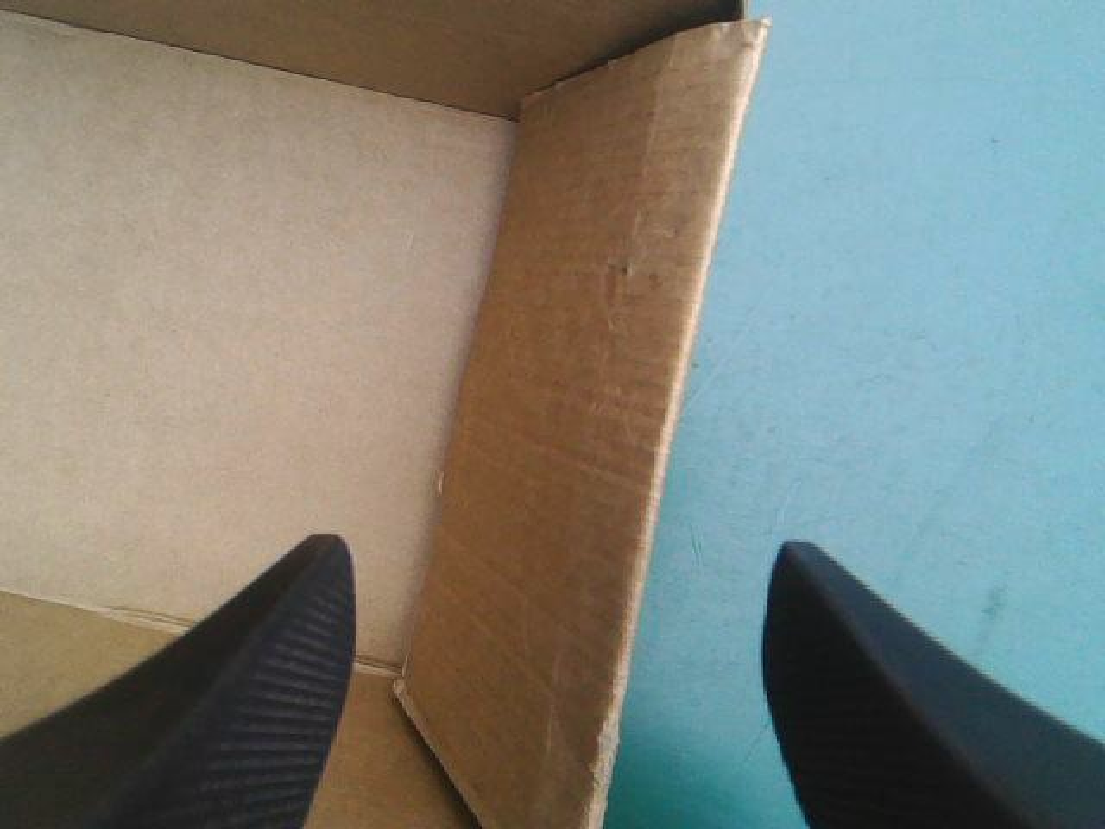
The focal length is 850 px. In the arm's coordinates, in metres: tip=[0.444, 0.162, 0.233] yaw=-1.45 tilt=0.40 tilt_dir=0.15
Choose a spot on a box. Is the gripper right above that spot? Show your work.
Box: pixel (263, 349)
Going straight down, the gripper lands at: (558, 537)
Error right in the image ~ -0.091 m
Error up in the image ~ 0.043 m
Image right, in the arm's axes = (cos(yaw), sin(yaw)) = (cos(-1.45), sin(-1.45)) = (0.121, -0.993)
Image up, in the arm's axes = (-sin(yaw), cos(yaw)) = (0.993, 0.121)
Move = error right * image right + error up * image up = -0.091 * (0.121, -0.993) + 0.043 * (0.993, 0.121) = (0.032, 0.096) m
Target = tip + move = (0.444, 0.162) + (0.032, 0.096) = (0.476, 0.258) m
Length of the move = sqrt(0.032**2 + 0.096**2) = 0.101 m
Lined up (within 0.02 m)? 0.101 >= 0.02, so no
